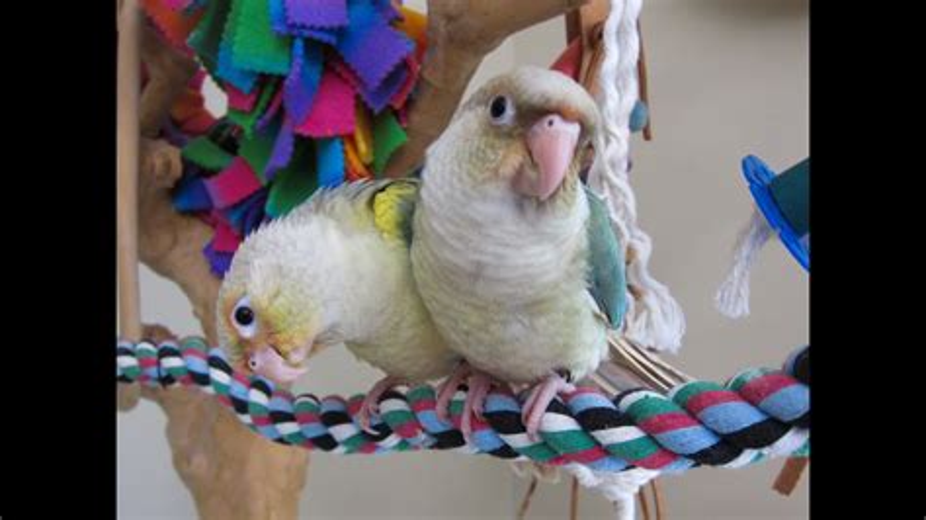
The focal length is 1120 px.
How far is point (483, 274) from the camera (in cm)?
47.9
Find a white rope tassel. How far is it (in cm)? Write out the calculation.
Pixel: (743, 268)
Edges: (727, 315), (758, 214)
Size in the image = sqrt((758 - 727)^2 + (315 - 214)^2) = 106 px
Real size ≈ 5.0 cm
Distance = focal length * real size / size in the image = 1120 * 5.0 / 106 = 52.8 cm
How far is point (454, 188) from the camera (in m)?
0.47
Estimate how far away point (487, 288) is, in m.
0.48
